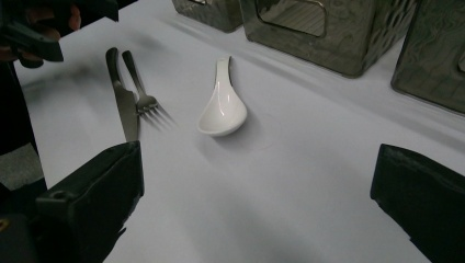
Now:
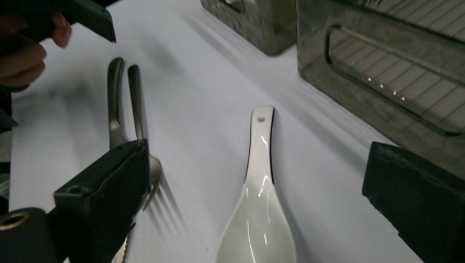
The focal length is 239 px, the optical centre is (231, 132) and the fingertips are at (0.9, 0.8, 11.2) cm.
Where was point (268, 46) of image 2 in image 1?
[225, 25]
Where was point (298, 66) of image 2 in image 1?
[245, 33]
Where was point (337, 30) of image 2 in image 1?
out of view
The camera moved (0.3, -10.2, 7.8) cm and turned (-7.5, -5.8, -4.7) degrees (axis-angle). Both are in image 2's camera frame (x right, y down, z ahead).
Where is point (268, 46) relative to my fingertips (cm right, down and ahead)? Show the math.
In image 1: (225, 25)
Lens distortion: small
Without the rotation = (225, 25) rotated by (7.5, 5.8, 4.7) degrees = (261, -15)
Parallax in y = -15 - 46 = -61 px
Pixels from centre = -15 - 132 = -147 px
Depth = (focal length · move down - pixels from centre · move ahead) / parallax = (239 · (-10.2) - (-147) · 7.8) / (-61) = (-2437.8 - (-1146.6)) / (-61) = -1291.2 / (-61) = 21.2 cm
Right of the camera = (x - centre x) · depth / focal length = (268 - 231) · 21.2 / 239 = 3.3 cm
Down from the camera = (y - centre y) · depth / focal length = (46 - 132) · 21.2 / 239 = -7.6 cm
Offset = (right, down, depth) - fingertips = (3.3, -7.6, 21.2) - (0.9, 0.8, 11.2) = (2.4, -8.4, 10.0) cm
Between the fingers? no
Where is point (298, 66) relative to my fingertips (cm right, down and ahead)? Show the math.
In image 1: (245, 33)
Lens distortion: small
Without the rotation = (245, 33) rotated by (7.5, 5.8, 4.7) degrees = (281, -5)
Parallax in y = -5 - 66 = -71 px
Pixels from centre = -5 - 132 = -137 px
Depth = (focal length · move down - pixels from centre · move ahead) / parallax = (239 · (-10.2) - (-137) · 7.8) / (-71) = (-2437.8 - (-1068.6)) / (-71) = -1369.2 / (-71) = 19.3 cm
Right of the camera = (x - centre x) · depth / focal length = (298 - 231) · 19.3 / 239 = 5.4 cm
Down from the camera = (y - centre y) · depth / focal length = (66 - 132) · 19.3 / 239 = -5.3 cm
Offset = (right, down, depth) - fingertips = (5.4, -5.3, 19.3) - (0.9, 0.8, 11.2) = (4.5, -6.1, 8.1) cm
Between the fingers? no
